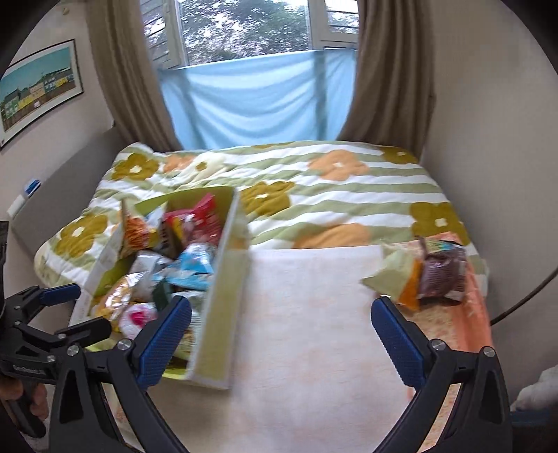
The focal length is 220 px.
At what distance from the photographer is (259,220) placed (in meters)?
0.746

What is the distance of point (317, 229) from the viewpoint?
0.684 m

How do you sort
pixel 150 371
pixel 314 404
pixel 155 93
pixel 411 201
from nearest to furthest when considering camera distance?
pixel 150 371 < pixel 314 404 < pixel 411 201 < pixel 155 93

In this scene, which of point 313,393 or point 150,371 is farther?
point 313,393

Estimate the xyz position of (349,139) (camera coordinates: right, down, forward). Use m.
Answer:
(0.447, -0.628, 1.215)

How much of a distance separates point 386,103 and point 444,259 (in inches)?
45.97

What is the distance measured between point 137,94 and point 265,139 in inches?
39.27

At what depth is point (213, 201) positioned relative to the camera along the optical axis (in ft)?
1.139

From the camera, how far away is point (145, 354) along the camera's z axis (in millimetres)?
62

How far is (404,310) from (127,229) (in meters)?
0.496

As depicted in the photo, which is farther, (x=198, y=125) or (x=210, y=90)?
(x=198, y=125)

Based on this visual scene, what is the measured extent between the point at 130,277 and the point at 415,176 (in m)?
1.113

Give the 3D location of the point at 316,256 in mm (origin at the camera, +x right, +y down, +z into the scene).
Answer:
(69, 35, 399)

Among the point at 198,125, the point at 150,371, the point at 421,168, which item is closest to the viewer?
the point at 150,371

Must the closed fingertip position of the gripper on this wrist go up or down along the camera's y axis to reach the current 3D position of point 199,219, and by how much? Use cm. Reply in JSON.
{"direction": "up", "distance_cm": 6.9}

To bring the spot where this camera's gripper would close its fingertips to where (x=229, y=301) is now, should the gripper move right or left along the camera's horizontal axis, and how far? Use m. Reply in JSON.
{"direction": "left", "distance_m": 0.068}

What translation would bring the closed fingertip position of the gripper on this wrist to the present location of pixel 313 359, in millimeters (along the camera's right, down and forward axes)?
(46, 136, 138)

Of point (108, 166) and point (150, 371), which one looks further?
point (108, 166)

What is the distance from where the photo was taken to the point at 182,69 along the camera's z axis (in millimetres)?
1008

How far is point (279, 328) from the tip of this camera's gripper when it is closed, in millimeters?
205

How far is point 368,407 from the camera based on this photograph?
203mm

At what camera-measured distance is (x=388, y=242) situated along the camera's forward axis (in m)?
0.625

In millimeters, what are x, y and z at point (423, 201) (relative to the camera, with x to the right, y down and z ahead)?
(586, -148, 721)

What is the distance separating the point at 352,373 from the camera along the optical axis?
0.244m

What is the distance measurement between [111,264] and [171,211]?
0.539ft

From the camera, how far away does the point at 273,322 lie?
0.315 meters

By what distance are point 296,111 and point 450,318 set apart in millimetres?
1419
